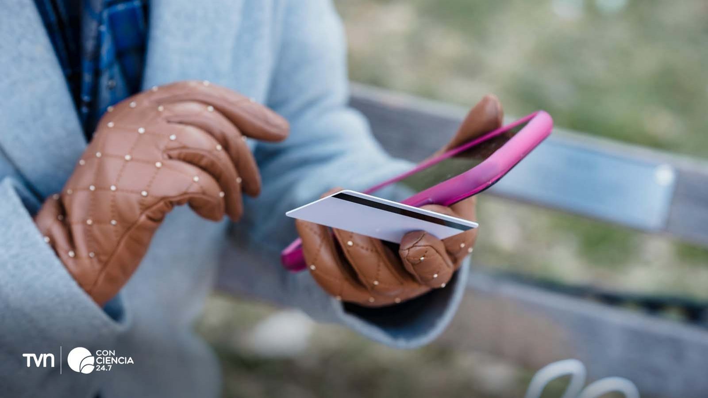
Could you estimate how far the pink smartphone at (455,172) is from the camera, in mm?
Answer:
I'd say 466 mm.
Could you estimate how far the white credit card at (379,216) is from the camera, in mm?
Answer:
I'd say 434 mm.
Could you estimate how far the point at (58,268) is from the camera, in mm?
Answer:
I'd say 486 mm.
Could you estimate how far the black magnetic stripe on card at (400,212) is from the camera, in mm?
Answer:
I'd say 427 mm.
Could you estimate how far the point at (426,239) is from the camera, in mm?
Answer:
I'd say 444 mm.
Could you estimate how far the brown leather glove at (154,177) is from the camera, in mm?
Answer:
I'd say 475 mm.
